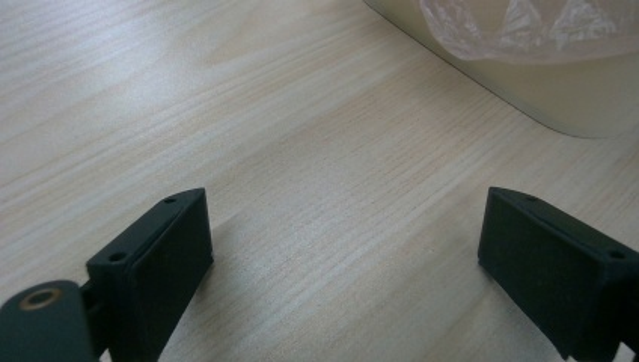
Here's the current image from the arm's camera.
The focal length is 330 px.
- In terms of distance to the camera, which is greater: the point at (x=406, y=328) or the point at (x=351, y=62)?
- That's the point at (x=351, y=62).
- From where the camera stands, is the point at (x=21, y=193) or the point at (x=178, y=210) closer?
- That's the point at (x=178, y=210).
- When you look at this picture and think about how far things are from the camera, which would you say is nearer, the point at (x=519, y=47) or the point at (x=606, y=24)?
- The point at (x=606, y=24), I think.
